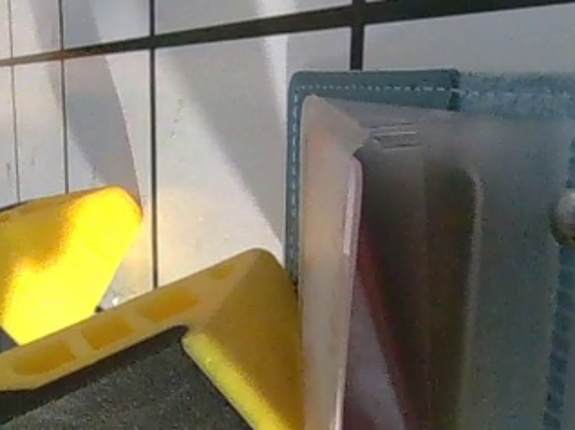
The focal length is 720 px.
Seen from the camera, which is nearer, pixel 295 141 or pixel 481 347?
pixel 481 347

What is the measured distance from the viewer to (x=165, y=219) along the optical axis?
0.711 feet

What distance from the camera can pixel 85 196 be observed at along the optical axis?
0.732 ft

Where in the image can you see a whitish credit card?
[328, 282]

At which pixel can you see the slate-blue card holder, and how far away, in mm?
(389, 94), 126 mm

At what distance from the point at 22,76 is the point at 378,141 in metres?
0.315

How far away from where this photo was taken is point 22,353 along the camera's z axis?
0.121 m

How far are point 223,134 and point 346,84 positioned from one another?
0.053 m

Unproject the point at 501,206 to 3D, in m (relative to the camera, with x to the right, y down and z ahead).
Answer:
(0.029, -0.001, 0.097)

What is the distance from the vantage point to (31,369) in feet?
0.376

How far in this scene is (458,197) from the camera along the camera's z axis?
10.1cm

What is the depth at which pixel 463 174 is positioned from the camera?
10.1 centimetres

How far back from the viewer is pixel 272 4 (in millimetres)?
156

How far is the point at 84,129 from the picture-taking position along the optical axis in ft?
0.919

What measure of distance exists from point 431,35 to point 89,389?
77 mm

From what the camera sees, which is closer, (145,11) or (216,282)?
(216,282)

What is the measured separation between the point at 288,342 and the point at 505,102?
0.198ft

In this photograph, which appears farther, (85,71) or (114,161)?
(85,71)

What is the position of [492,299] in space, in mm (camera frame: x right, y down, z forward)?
(28, 12, 99)
